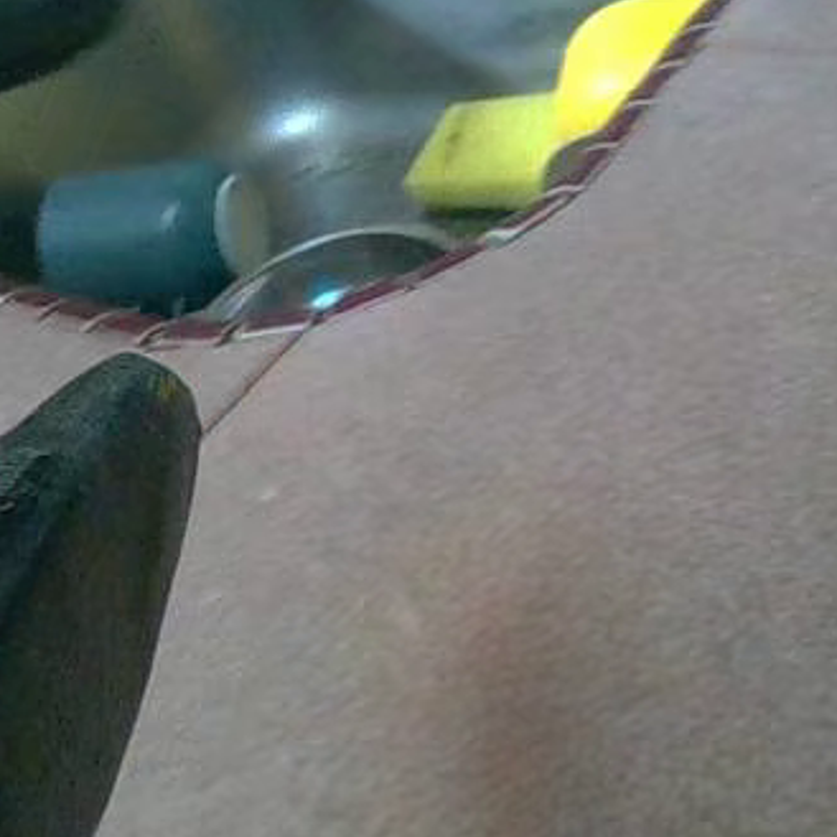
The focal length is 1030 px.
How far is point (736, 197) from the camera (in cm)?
20.6
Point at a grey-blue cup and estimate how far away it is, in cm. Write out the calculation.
Pixel: (143, 232)
Edge pixels: (36, 237), (225, 237)
Size in the image = 225 - 36 = 189 px
True size ≈ 9.1 cm
Distance = focal length × true size / size in the image = 1030 × 9.1 / 189 = 49.6 cm
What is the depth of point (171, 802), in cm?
14.1
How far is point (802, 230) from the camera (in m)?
0.192
